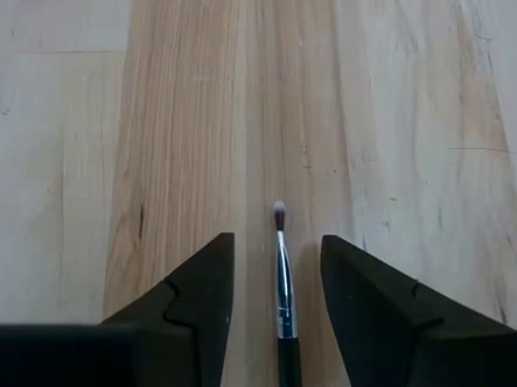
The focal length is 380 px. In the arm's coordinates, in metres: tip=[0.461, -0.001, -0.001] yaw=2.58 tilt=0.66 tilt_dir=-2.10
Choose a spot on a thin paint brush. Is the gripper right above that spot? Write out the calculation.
Thin paint brush: at (280, 288)
Where the gripper would land: (277, 252)
Error right in the image ≈ 0.001 m
Error up in the image ≈ -0.010 m
Image right, in the arm's axes = (cos(yaw), sin(yaw)) = (cos(2.58), sin(2.58)) = (-0.846, 0.533)
Image up, in the arm's axes = (-sin(yaw), cos(yaw)) = (-0.533, -0.846)
Move = error right × image right + error up × image up = 0.001 × (-0.846, 0.533) + (-0.010) × (-0.533, -0.846) = (0.004, 0.009) m
Goal = tip + move = (0.461, -0.001) + (0.004, 0.009) = (0.465, 0.008) m
Distance to move = √(0.004² + 0.009²) = 0.010 m
Lined up (within 0.02 m)? 0.010 < 0.02, so yes
